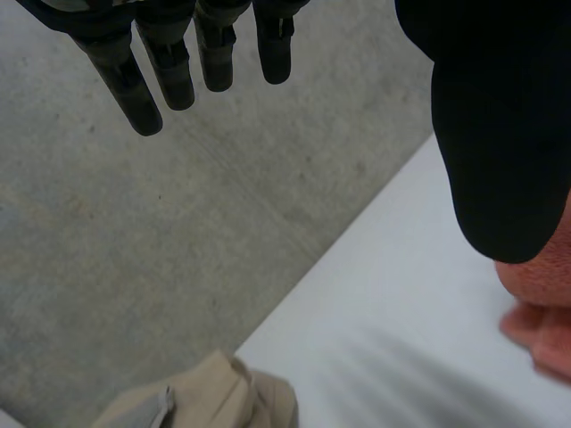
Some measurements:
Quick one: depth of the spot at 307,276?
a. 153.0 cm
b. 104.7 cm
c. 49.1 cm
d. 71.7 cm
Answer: d. 71.7 cm
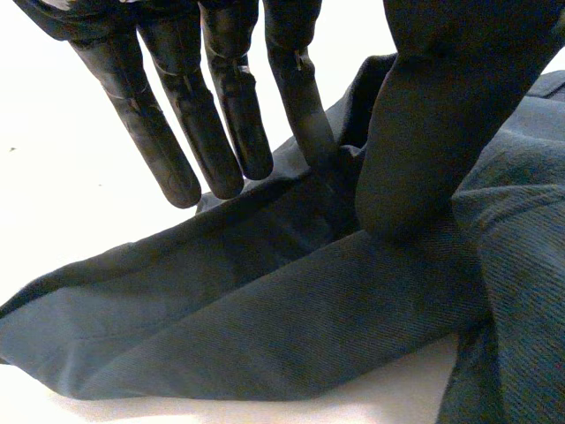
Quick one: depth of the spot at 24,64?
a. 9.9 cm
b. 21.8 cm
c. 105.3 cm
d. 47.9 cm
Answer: d. 47.9 cm
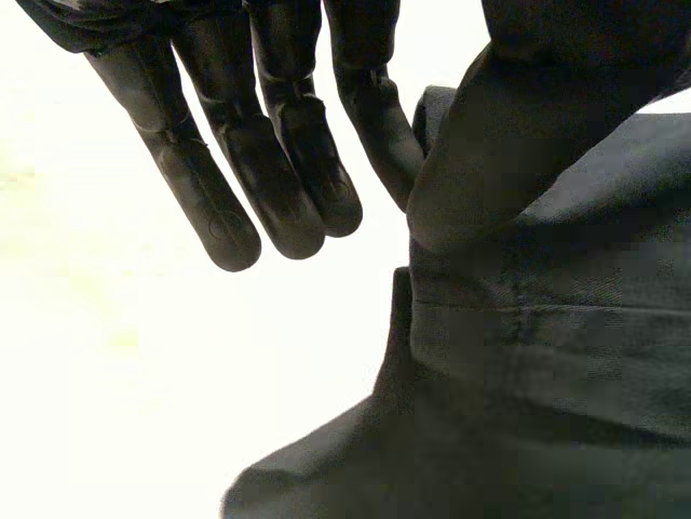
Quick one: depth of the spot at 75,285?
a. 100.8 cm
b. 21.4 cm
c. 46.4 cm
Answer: c. 46.4 cm
